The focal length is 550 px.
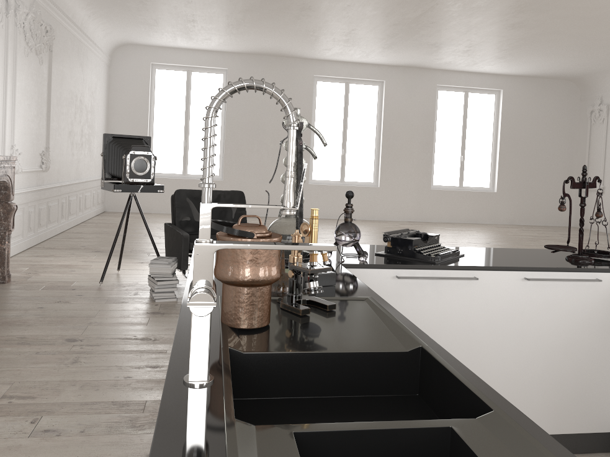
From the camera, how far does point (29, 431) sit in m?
2.63

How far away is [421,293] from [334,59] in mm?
11190

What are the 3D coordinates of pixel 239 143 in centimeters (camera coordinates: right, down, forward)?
(-155, -201, 1283)

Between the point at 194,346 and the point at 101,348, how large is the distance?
3.01 meters

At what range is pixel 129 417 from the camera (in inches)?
111

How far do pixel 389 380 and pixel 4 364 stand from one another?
2.95 metres

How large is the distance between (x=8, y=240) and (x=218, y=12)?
5.47 metres

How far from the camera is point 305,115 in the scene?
42.6 feet

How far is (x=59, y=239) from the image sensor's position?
27.1 ft

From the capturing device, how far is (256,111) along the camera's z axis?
12.8m

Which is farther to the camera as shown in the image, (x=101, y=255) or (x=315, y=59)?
(x=315, y=59)

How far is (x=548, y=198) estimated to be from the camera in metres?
14.3

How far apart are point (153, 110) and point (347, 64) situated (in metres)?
4.74

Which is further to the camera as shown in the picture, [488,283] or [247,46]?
[247,46]

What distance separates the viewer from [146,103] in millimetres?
12368

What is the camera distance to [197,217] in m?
5.95

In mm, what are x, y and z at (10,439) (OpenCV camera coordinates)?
(-1326, 948, 2555)

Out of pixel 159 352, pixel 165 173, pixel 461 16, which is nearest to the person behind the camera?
pixel 159 352

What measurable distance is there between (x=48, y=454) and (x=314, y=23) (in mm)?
8527

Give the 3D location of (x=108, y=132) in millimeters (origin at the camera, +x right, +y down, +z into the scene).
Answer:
(-4463, -2180, 12309)

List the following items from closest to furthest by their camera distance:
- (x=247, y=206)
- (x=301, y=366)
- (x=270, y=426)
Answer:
(x=270, y=426) → (x=247, y=206) → (x=301, y=366)

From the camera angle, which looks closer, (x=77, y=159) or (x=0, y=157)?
(x=0, y=157)

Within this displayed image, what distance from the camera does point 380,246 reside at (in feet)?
9.65
